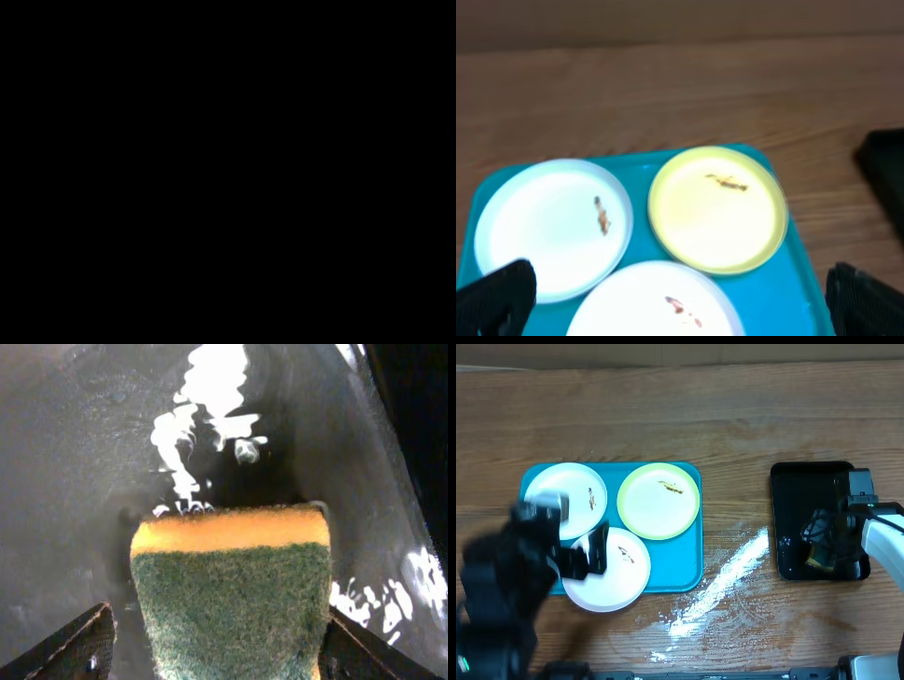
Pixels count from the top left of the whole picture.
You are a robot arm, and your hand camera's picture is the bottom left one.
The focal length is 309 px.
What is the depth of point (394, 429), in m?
0.091
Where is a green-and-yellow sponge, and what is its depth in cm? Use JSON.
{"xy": [229, 586], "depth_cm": 8.2}
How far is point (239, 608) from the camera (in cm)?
8.3
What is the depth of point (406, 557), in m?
0.103
